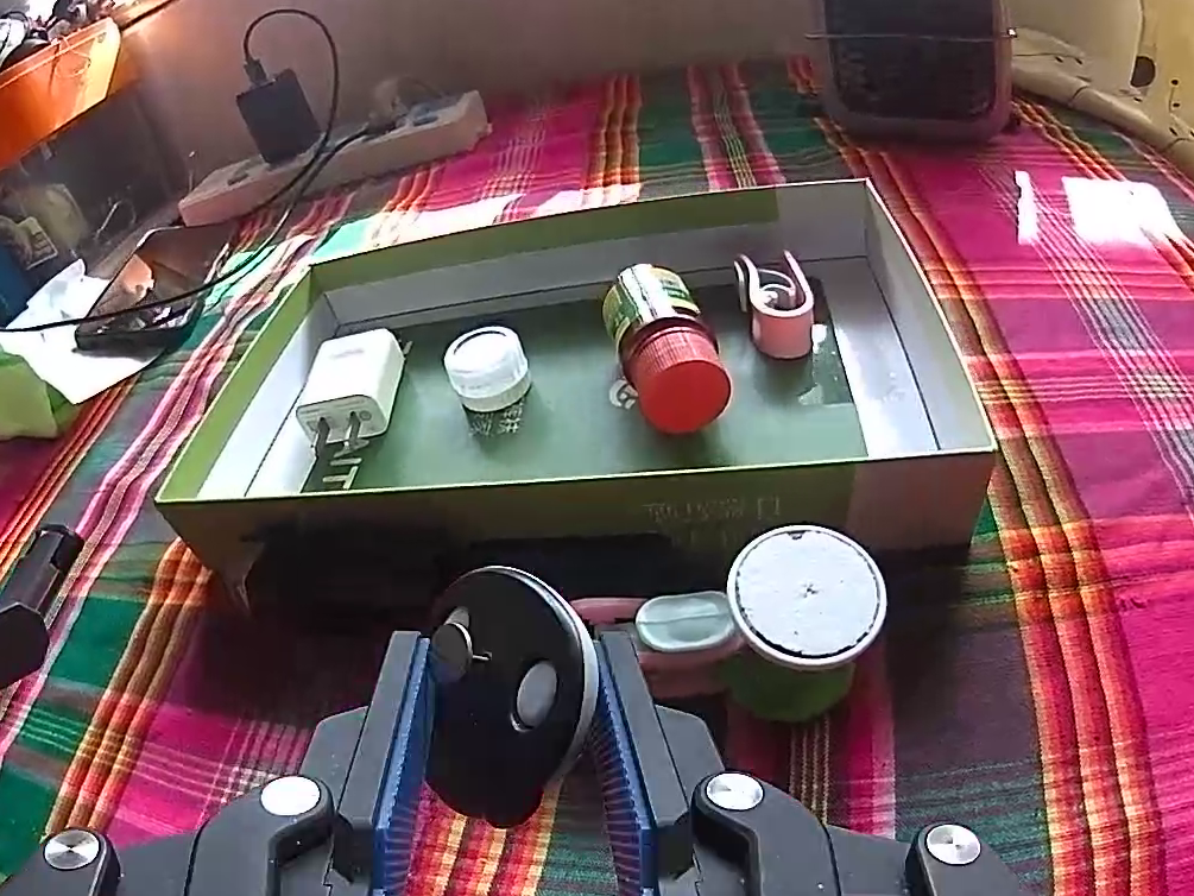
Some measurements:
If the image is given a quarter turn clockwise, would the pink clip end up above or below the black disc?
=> below
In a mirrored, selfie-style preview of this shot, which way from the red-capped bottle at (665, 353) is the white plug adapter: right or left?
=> right
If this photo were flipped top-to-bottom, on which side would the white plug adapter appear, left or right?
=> left
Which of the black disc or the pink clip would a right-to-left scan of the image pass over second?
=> the black disc
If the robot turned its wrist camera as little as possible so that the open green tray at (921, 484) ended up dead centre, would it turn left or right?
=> right
